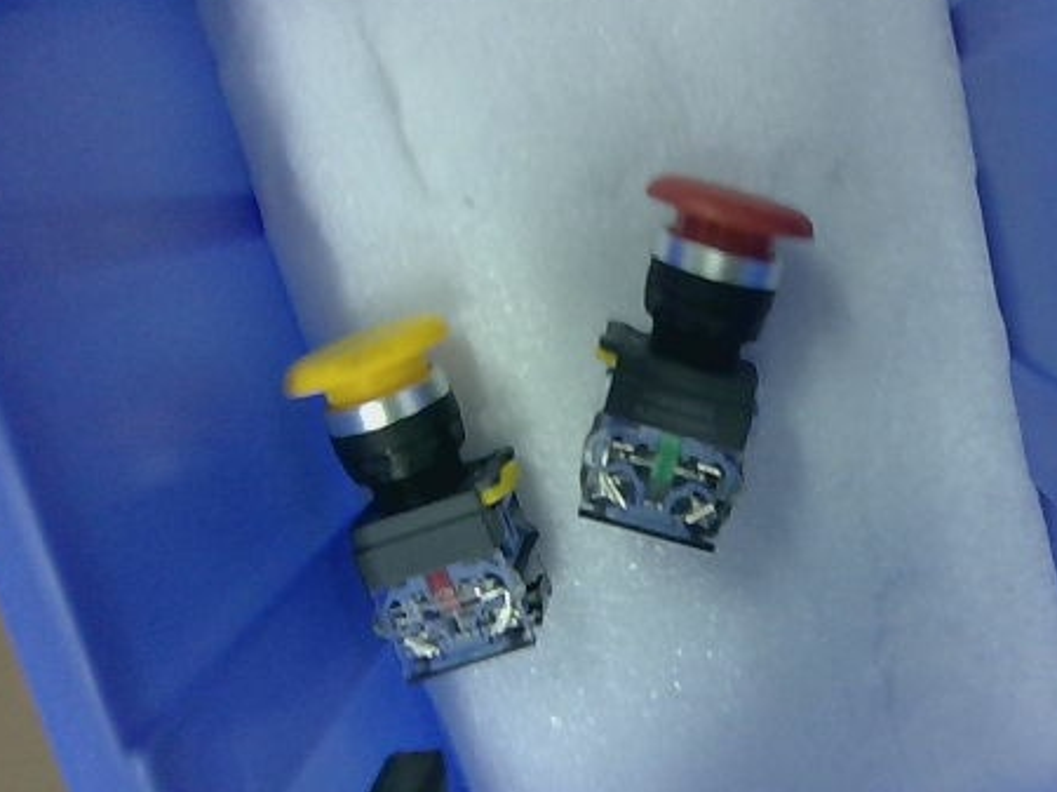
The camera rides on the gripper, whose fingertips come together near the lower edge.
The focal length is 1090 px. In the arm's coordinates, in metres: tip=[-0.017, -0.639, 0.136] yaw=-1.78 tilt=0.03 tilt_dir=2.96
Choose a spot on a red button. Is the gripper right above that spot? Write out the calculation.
Red button: at (741, 224)
Spot straight below the gripper: (739, 539)
Gap right in the picture ≈ 0.000 m
Gap up in the picture ≈ 0.080 m
Picture right, in the arm's axes = (cos(yaw), sin(yaw)) = (cos(-1.78), sin(-1.78)) = (-0.208, -0.978)
Picture up, in the arm's axes = (-sin(yaw), cos(yaw)) = (0.978, -0.208)
Move = gap right * picture right + gap up * picture up = 0.000 * (-0.208, -0.978) + 0.080 * (0.978, -0.208) = (0.078, -0.017) m
Target = tip + move = (-0.017, -0.639) + (0.078, -0.017) = (0.061, -0.656) m
Distance to move = sqrt(0.078^2 + (-0.017)^2) = 0.080 m
Lined up (within 0.02 m)? 0.080 >= 0.02, so no
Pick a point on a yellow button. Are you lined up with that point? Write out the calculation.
Yellow button: at (369, 365)
Spot straight below the gripper: (739, 539)
Gap right in the picture ≈ -0.080 m
Gap up in the picture ≈ 0.051 m
Picture right, in the arm's axes = (cos(yaw), sin(yaw)) = (cos(-1.78), sin(-1.78)) = (-0.208, -0.978)
Picture up, in the arm's axes = (-sin(yaw), cos(yaw)) = (0.978, -0.208)
Move = gap right * picture right + gap up * picture up = -0.080 * (-0.208, -0.978) + 0.051 * (0.978, -0.208) = (0.067, 0.068) m
Target = tip + move = (-0.017, -0.639) + (0.067, 0.068) = (0.050, -0.571) m
Distance to move = sqrt(0.067^2 + 0.068^2) = 0.095 m
Lined up (within 0.02 m)? 0.095 >= 0.02, so no
